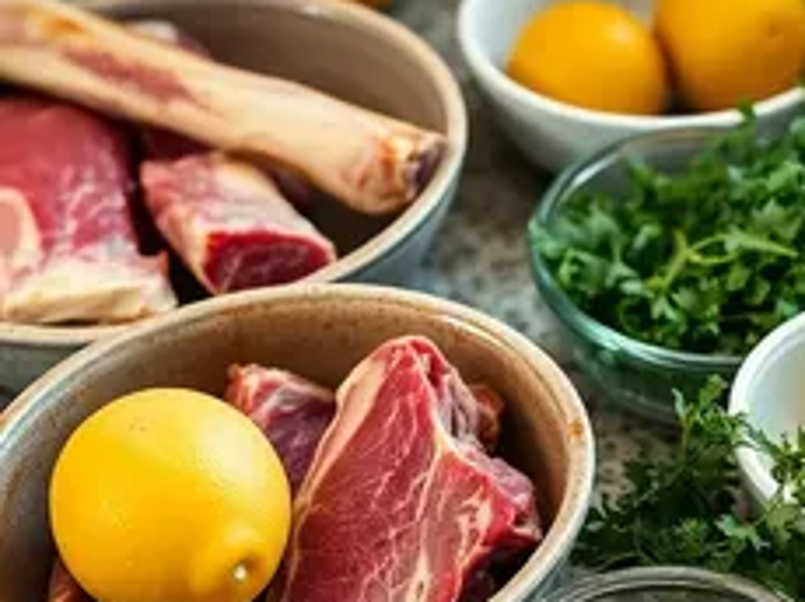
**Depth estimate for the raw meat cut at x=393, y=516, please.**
about 92.9 centimetres

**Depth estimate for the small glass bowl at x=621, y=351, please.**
about 100.3 centimetres

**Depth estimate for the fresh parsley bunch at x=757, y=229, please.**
about 102.1 centimetres

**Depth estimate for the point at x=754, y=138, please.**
about 105.5 centimetres

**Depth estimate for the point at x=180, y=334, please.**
about 96.3 centimetres

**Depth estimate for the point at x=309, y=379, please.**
about 98.2 centimetres

